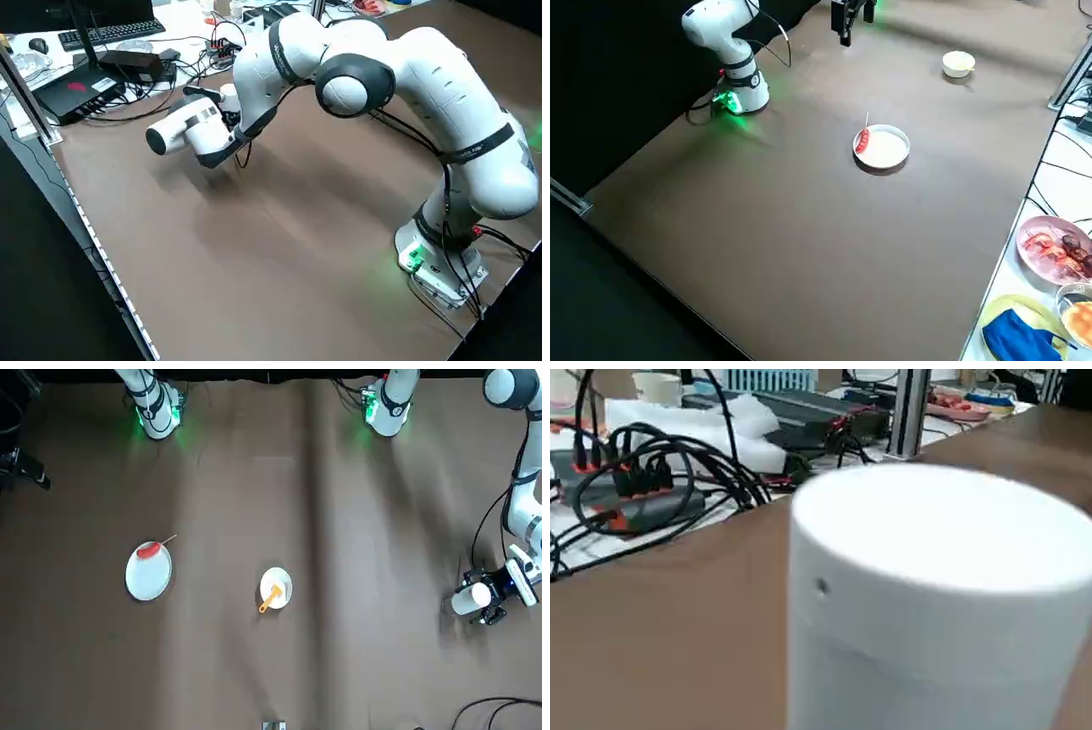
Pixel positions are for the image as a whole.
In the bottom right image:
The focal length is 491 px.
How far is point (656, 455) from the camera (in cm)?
48.5
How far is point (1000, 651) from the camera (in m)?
0.073
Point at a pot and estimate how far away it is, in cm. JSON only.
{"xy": [931, 661], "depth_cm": 7.3}
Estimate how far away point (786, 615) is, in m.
0.373
